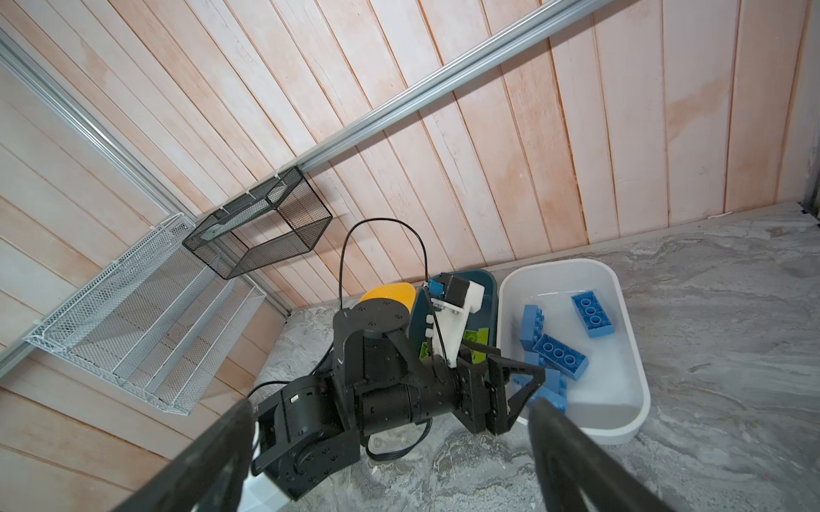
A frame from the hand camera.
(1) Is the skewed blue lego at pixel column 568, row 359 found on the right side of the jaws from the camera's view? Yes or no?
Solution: Yes
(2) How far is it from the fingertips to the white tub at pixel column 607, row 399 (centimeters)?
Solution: 42.5
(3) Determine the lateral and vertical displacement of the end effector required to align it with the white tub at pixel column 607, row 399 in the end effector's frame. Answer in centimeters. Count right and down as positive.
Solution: [28.4, 24.5]
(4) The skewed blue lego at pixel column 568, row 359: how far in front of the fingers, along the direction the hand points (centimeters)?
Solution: 25.1
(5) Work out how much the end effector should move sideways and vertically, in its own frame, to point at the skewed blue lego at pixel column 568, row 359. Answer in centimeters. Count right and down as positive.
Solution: [25.6, 23.3]
